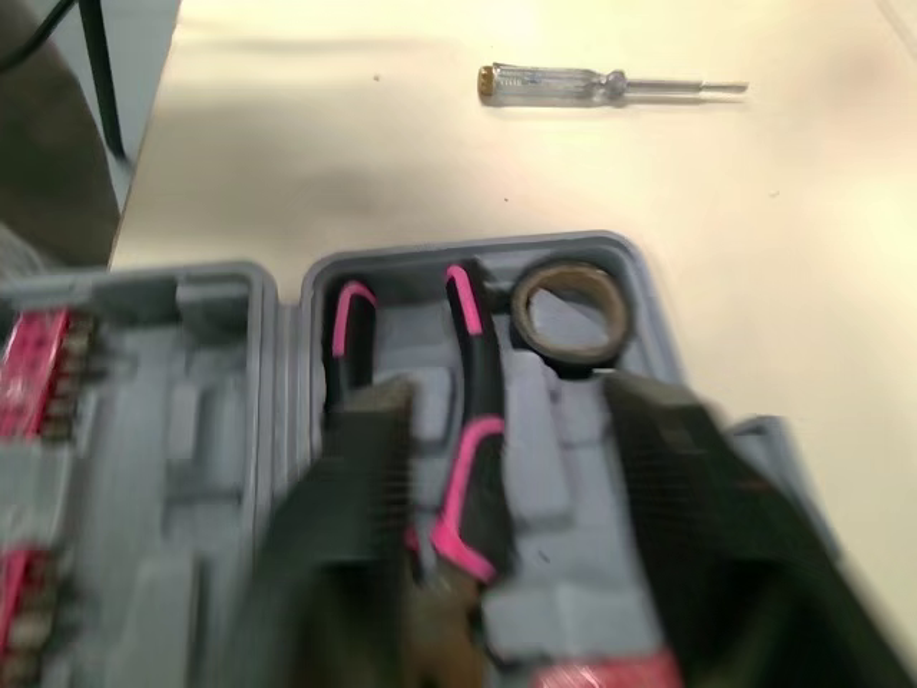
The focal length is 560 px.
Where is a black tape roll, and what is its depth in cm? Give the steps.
Position in the image: (583, 278)
Endpoints: (512, 318), (631, 318)
Apparent size = 631 - 512 = 119 px
Real size ≈ 4.2 cm
Depth = focal length × real size / apparent size = 560 × 4.2 / 119 = 19.8 cm
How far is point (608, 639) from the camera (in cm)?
14.7
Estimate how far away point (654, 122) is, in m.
0.261
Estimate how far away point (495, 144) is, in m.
0.253
